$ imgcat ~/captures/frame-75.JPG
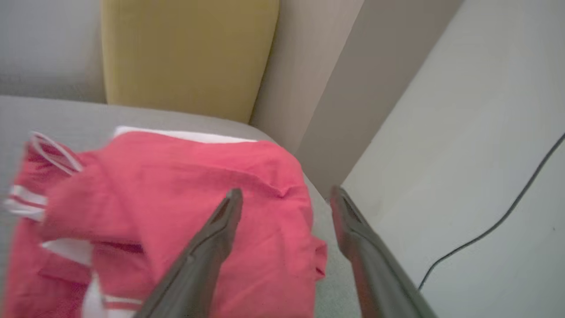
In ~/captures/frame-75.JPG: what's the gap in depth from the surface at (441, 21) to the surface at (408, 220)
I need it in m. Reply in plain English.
Just about 0.109m.

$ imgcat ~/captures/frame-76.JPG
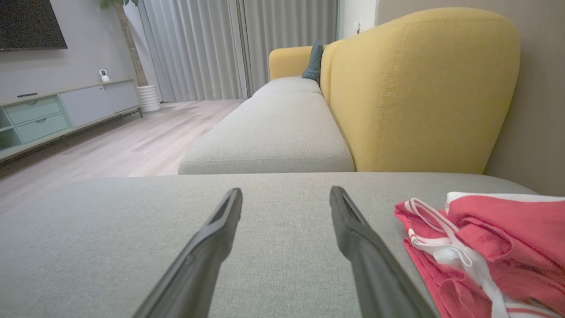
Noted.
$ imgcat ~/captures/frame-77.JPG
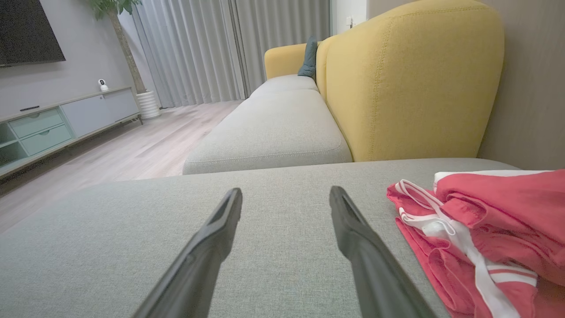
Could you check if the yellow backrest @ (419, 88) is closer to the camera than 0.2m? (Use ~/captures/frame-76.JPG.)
No

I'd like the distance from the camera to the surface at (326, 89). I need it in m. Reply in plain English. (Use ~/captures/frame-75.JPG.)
0.402m, roughly.

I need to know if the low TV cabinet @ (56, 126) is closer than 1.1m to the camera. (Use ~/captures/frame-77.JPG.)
No

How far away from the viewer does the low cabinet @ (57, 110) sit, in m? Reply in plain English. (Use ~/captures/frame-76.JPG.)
The depth is 1.847m.

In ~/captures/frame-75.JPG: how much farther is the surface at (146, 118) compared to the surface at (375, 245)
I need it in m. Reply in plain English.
That's about 0.258m.

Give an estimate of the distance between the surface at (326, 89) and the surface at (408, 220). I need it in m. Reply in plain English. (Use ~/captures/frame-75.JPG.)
Around 0.369m.

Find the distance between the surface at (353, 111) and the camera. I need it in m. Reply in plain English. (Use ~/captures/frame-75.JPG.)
I'd say 0.474m.

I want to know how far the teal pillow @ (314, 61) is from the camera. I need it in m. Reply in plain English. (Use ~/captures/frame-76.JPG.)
2.219m, roughly.

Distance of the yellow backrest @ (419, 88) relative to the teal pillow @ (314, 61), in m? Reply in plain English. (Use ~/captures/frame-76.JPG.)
My estimate is 2.015m.

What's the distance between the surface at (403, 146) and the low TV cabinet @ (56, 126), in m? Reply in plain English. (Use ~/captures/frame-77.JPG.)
About 2.707m apart.

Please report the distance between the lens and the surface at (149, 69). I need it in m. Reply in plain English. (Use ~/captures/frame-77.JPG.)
Approximately 3.614m.

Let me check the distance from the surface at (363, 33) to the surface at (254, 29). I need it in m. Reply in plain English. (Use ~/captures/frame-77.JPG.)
The distance is about 3.319m.

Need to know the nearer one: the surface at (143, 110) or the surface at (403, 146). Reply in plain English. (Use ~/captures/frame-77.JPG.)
The surface at (403, 146), I think.

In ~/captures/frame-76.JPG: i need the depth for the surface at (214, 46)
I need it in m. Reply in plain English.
It's about 3.402m away.

